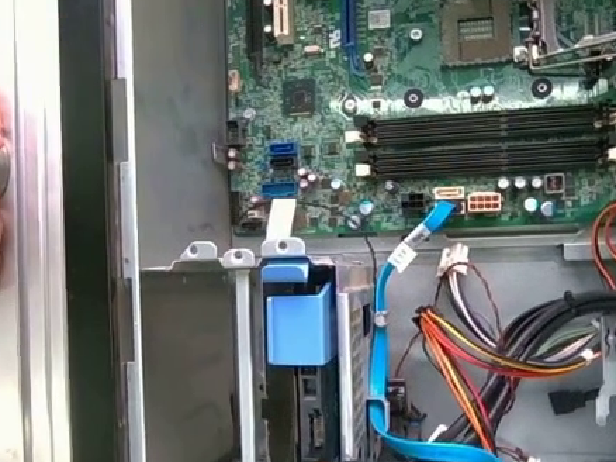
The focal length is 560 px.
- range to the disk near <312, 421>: 20.9 cm
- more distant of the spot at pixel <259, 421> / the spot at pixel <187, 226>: the spot at pixel <187, 226>
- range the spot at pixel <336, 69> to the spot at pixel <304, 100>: 2.8 cm
